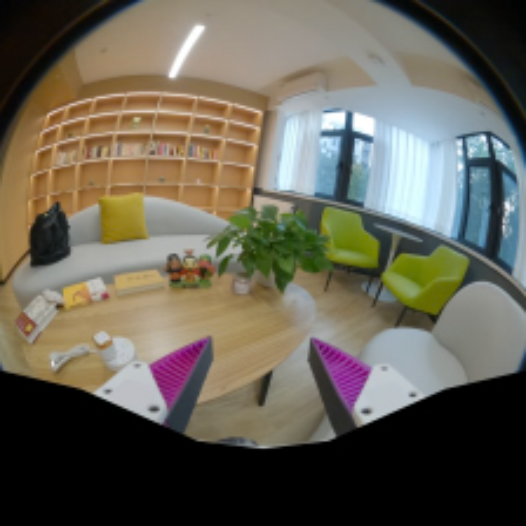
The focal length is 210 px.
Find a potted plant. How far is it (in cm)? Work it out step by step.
Position in the image: (271, 243)
Edges: (249, 273), (304, 219)
Span in the image = sqrt((304 - 249)^2 + (273 - 219)^2) = 77 px
Physical span ≈ 27.2 cm
Distance = focal length * physical span / span in the image = 210 * 27.2 / 77 = 74.2 cm
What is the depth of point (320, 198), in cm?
286.0
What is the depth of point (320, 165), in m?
3.004
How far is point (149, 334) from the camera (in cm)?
48.0
